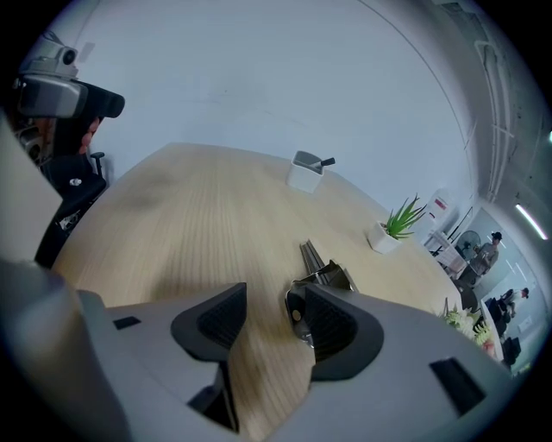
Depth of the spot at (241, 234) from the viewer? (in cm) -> Approx. 17.3 centimeters.
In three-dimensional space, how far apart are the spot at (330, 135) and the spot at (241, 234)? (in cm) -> Approx. 93.7 centimeters.
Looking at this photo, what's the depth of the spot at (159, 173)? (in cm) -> Approx. 23.0 centimeters.
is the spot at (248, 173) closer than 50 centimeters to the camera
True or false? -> True.
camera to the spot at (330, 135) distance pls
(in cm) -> Approx. 76.2 centimeters.
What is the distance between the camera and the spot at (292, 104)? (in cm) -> Approx. 63.0 centimeters.
